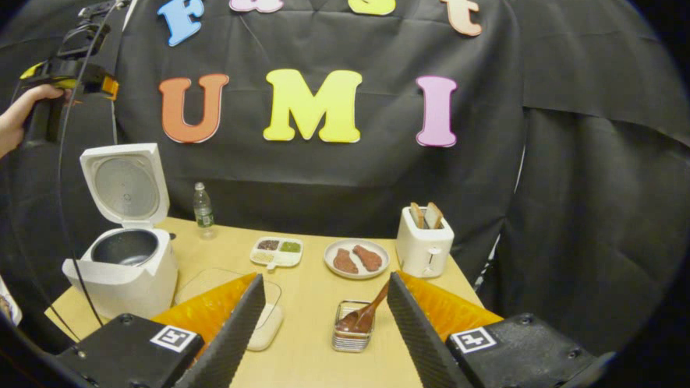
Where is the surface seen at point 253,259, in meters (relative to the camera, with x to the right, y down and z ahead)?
(-0.273, 0.226, 0.697)

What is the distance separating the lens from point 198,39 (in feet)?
2.273

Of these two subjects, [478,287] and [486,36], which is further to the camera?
[478,287]

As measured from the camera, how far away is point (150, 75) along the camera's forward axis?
68.1 centimetres

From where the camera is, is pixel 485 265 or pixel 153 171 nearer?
pixel 153 171

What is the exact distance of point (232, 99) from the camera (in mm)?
799

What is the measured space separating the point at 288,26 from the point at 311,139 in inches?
20.85

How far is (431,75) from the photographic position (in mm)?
823

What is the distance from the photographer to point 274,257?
2.372 feet

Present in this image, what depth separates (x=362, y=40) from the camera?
78.1cm

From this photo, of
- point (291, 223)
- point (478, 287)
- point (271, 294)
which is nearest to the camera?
point (271, 294)

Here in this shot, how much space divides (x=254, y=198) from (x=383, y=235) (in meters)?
0.546

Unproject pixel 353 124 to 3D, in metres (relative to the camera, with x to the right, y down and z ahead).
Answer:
(0.034, -0.290, 0.892)

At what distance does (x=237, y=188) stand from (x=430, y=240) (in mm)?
717

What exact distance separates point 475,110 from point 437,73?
22.7 cm

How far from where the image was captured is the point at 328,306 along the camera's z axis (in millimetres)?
556

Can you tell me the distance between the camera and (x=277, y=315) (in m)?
0.488
